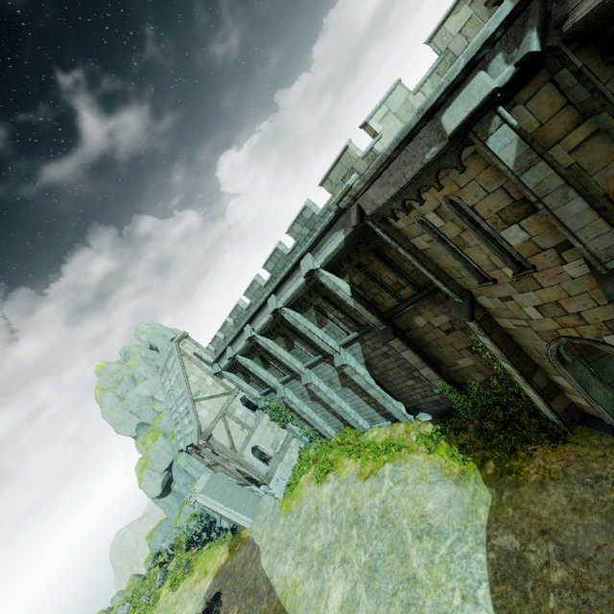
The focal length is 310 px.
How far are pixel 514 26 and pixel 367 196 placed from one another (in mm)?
3847

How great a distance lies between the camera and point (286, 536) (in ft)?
62.3

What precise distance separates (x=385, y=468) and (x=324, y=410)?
634cm

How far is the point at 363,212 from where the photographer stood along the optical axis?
8.60 meters

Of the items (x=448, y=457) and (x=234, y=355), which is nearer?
(x=448, y=457)

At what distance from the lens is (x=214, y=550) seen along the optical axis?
2619 centimetres

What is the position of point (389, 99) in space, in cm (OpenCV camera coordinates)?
(339, -849, 1255)

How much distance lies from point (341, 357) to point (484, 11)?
47.7ft

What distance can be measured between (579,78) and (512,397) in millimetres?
11181

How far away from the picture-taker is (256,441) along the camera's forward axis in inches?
922

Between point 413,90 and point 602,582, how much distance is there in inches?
649

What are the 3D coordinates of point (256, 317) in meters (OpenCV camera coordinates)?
(-2.87, 0.57, 17.48)

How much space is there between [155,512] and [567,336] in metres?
90.5

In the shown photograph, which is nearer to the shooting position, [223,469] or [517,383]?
[517,383]

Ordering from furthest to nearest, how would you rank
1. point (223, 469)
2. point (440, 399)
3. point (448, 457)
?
point (223, 469) > point (440, 399) > point (448, 457)

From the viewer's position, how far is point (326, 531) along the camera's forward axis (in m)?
16.2

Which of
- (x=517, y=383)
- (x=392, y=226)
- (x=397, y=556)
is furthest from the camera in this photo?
(x=397, y=556)

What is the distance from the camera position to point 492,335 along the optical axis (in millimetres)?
9328

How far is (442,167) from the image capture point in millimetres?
6172

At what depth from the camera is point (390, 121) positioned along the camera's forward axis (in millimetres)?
12664

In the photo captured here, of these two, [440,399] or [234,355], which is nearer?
[440,399]

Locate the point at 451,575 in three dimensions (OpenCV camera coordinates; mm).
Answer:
(4534, 8420, 9641)

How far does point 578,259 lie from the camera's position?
626 centimetres
